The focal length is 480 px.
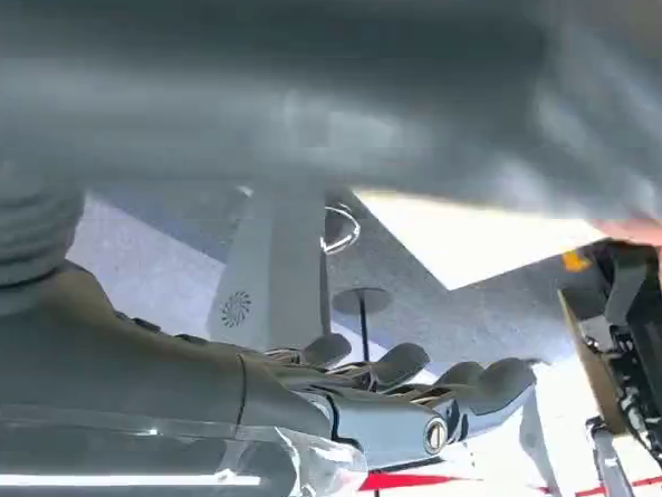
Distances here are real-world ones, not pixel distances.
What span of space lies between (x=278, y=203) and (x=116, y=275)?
99.6 cm

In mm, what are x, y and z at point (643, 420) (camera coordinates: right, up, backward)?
(1049, -579, -1488)

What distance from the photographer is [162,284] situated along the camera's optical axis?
79.36 inches

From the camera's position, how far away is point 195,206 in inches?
63.64

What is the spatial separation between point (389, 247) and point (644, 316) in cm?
107.7

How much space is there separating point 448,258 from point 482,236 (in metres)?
0.05

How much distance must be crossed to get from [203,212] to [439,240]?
1.25 meters

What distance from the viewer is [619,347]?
165.3cm

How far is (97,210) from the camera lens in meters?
1.60

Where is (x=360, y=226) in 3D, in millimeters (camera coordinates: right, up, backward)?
(111, 81, -1768)

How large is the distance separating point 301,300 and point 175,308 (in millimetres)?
1166

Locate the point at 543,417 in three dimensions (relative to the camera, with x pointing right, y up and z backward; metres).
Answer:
(1.467, -1.169, -3.157)

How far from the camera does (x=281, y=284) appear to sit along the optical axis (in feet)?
3.81

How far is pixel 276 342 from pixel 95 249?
1004 mm

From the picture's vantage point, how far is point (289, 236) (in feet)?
4.08

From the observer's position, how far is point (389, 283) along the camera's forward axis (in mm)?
2144

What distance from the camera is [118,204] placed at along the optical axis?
1.59 m

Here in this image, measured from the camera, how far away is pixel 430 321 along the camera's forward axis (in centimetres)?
252.5
